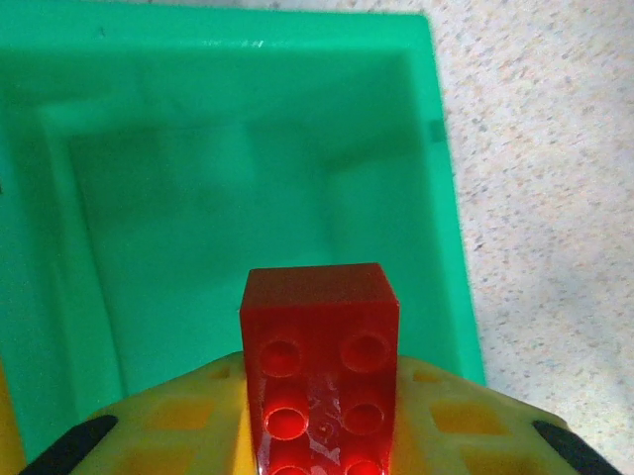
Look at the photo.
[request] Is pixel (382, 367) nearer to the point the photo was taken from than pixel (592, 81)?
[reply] yes
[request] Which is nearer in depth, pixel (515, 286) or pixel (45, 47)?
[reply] pixel (45, 47)
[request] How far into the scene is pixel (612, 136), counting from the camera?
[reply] around 10.7 inches
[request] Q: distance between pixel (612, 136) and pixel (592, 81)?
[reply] around 1.6 inches
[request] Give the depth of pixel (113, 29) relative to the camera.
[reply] around 3.2 inches
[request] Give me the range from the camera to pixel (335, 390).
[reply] around 2.9 inches
